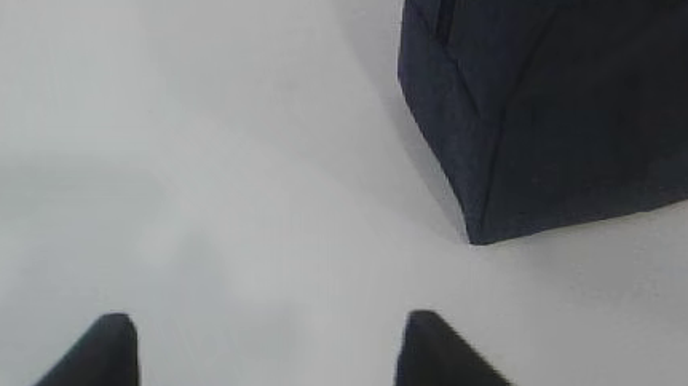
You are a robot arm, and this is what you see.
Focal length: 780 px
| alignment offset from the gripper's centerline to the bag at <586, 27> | 9.5 centimeters right and 2.6 centimeters up |
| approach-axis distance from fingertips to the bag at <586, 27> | 12.9 centimeters |
